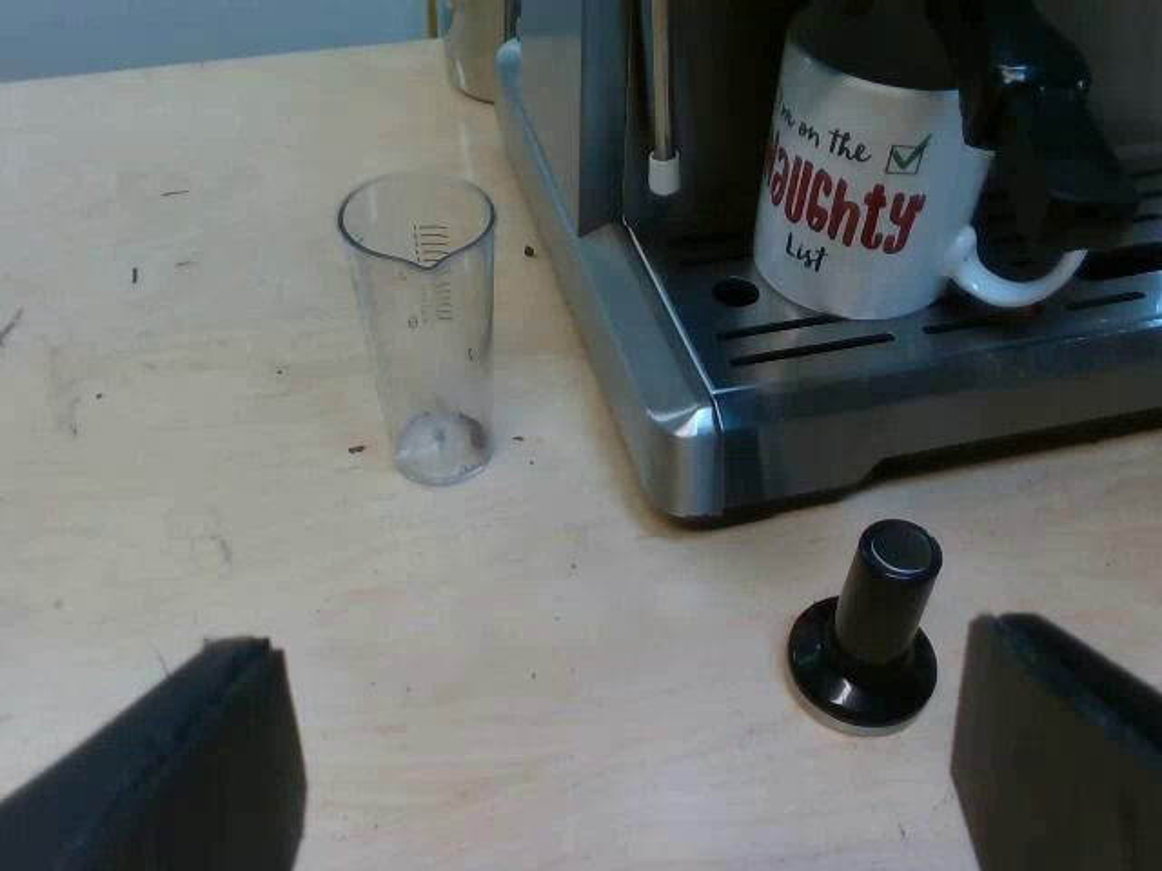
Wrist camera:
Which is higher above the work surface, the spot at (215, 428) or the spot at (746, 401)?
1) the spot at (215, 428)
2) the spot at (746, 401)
2
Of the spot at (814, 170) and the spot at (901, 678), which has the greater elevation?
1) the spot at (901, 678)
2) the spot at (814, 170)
2
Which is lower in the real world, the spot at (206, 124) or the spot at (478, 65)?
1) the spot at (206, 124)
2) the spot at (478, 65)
1
